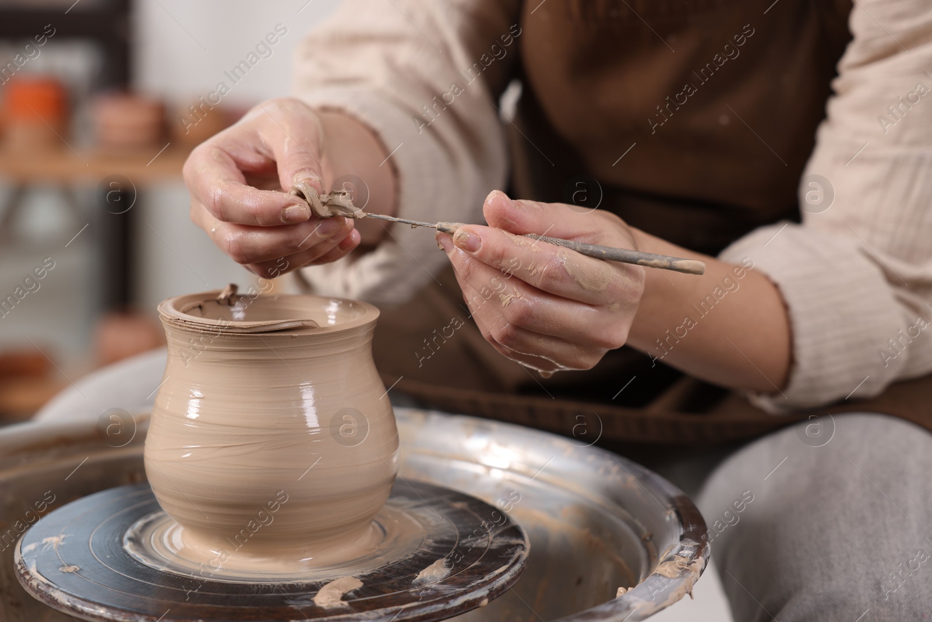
longest dimension the pottery tool seen at [583, 248]
Use m. Return JSON.
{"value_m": 0.181}
how wide would u say the clay pot seen at [270, 428] is
Use m. Return JSON.
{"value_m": 0.111}
How much is the width of the clay shaving seen at [328, 201]? Use m. Return JSON.
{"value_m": 0.013}
